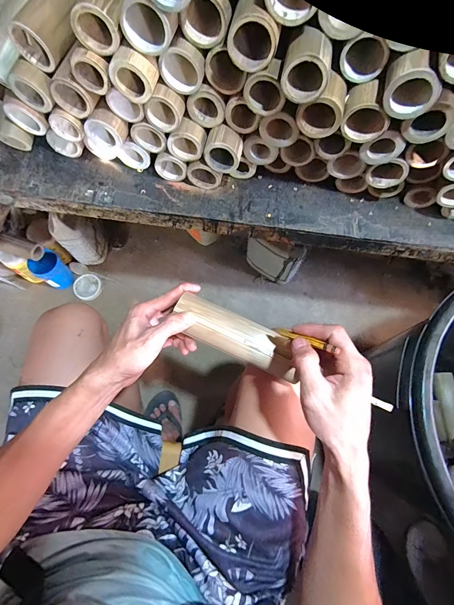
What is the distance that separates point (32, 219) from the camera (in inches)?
36.69

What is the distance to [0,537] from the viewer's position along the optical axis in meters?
0.314

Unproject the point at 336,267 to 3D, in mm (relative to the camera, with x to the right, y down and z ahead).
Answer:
(373, -119, 1036)

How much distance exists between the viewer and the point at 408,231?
0.511 m

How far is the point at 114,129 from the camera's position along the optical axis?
44.0cm

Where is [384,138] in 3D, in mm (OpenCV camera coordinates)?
(206, -213, 396)

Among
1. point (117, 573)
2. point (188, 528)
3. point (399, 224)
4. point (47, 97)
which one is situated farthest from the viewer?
point (399, 224)

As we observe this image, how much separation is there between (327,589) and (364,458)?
0.440 feet

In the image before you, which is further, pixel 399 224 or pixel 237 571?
pixel 399 224

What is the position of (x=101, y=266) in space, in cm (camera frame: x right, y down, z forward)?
(-43.9, -12.5, 106.2)

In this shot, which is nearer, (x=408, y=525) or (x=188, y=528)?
(x=188, y=528)

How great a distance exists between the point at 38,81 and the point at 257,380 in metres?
0.504

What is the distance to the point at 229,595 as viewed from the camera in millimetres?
334

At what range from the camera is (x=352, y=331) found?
0.993m

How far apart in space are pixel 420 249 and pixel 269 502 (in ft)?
1.508

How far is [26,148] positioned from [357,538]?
28.34 inches

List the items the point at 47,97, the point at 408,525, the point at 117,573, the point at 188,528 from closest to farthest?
1. the point at 117,573
2. the point at 188,528
3. the point at 47,97
4. the point at 408,525

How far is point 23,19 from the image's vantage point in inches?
14.40

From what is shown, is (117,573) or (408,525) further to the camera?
(408,525)

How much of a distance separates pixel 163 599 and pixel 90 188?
1.883ft

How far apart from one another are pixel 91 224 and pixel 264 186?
2.067 ft

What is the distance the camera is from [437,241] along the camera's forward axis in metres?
0.503

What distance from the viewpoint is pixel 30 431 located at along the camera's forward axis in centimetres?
32.4
